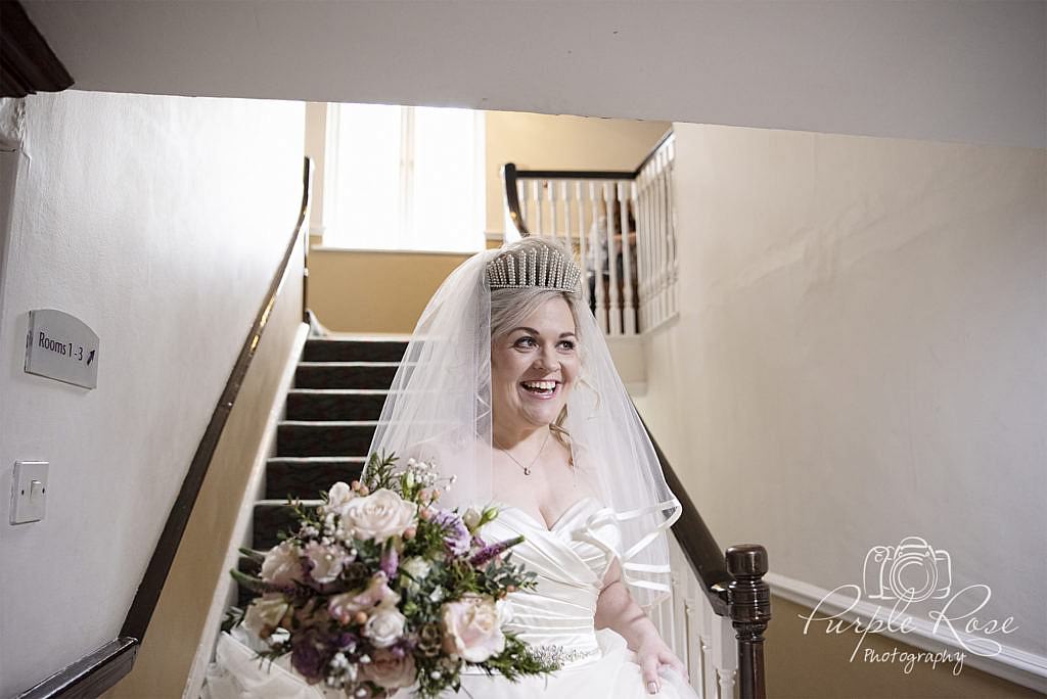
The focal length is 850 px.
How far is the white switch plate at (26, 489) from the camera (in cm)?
145.4
